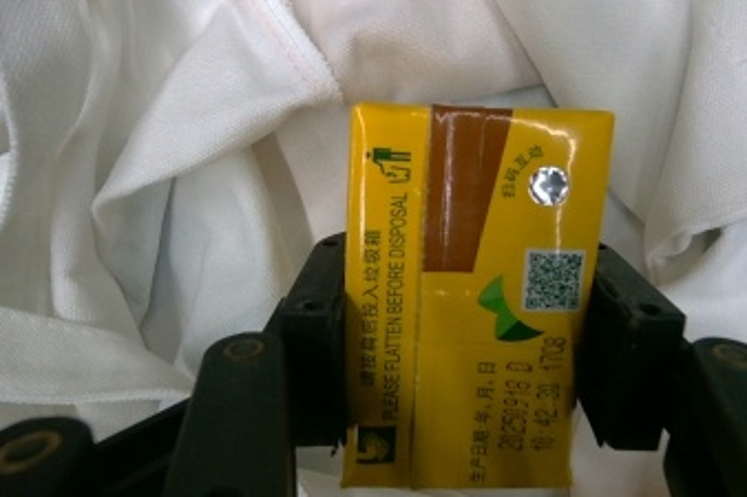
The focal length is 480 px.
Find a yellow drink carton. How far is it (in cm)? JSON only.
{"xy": [474, 299], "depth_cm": 6.5}
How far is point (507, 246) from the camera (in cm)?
6.3
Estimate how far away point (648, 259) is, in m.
0.153
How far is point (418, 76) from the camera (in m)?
0.157
